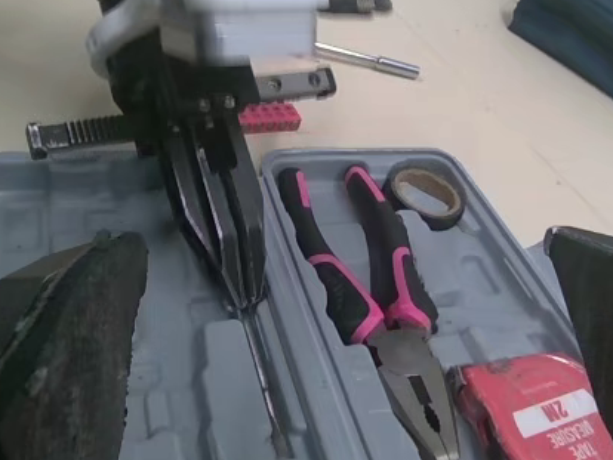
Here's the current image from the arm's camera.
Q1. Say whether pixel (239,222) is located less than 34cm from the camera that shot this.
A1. yes

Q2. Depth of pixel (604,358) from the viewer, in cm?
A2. around 8.4cm

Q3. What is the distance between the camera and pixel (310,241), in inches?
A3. around 10.0in

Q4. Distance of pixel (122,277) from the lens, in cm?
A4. around 9.1cm

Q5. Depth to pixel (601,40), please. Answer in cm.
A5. around 48.1cm

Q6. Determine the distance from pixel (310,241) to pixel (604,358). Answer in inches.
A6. around 6.9in

